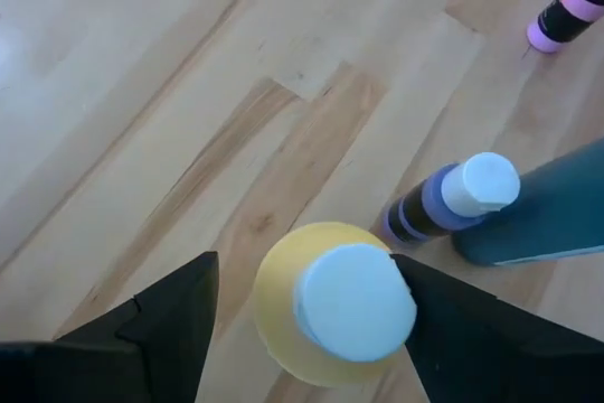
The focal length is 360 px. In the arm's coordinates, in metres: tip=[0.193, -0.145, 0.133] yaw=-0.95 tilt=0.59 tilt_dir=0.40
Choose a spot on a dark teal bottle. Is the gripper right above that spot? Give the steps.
Dark teal bottle: pixel (547, 214)
Spot straight below the gripper: (303, 267)
Error right in the image ≈ 0.134 m
Error up in the image ≈ 0.029 m
Image right, in the arm's axes = (cos(yaw), sin(yaw)) = (cos(-0.95), sin(-0.95)) = (0.582, -0.813)
Image up, in the arm's axes = (-sin(yaw), cos(yaw)) = (0.813, 0.582)
Move = error right × image right + error up × image up = 0.134 × (0.582, -0.813) + 0.029 × (0.813, 0.582) = (0.102, -0.092) m
New position = tip + move = (0.193, -0.145) + (0.102, -0.092) = (0.295, -0.237) m
Distance to move = √(0.102² + (-0.092)²) = 0.137 m
Lined up (within 0.02 m)? 0.137 ≥ 0.02, so no
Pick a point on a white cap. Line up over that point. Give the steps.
White cap: pixel (341, 302)
Spot straight below the gripper: (303, 267)
Error right in the image ≈ 0.003 m
Error up in the image ≈ -0.010 m
Image right, in the arm's axes = (cos(yaw), sin(yaw)) = (cos(-0.95), sin(-0.95)) = (0.582, -0.813)
Image up, in the arm's axes = (-sin(yaw), cos(yaw)) = (0.813, 0.582)
Move = error right × image right + error up × image up = 0.003 × (0.582, -0.813) + (-0.010) × (0.813, 0.582) = (-0.006, -0.008) m
New position = tip + move = (0.193, -0.145) + (-0.006, -0.008) = (0.187, -0.153) m
Distance to move = √((-0.006)² + (-0.008)²) = 0.010 m
Lined up already (within 0.02 m)? 0.010 < 0.02, so yes
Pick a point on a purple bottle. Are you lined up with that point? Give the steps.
Purple bottle: pixel (447, 207)
Spot straight below the gripper: (303, 267)
Error right in the image ≈ 0.086 m
Error up in the image ≈ 0.032 m
Image right, in the arm's axes = (cos(yaw), sin(yaw)) = (cos(-0.95), sin(-0.95)) = (0.582, -0.813)
Image up, in the arm's axes = (-sin(yaw), cos(yaw)) = (0.813, 0.582)
Move = error right × image right + error up × image up = 0.086 × (0.582, -0.813) + 0.032 × (0.813, 0.582) = (0.076, -0.051) m
New position = tip + move = (0.193, -0.145) + (0.076, -0.051) = (0.269, -0.196) m
Distance to move = √(0.076² + (-0.051)²) = 0.092 m
Lined up (within 0.02 m)? 0.092 ≥ 0.02, so no
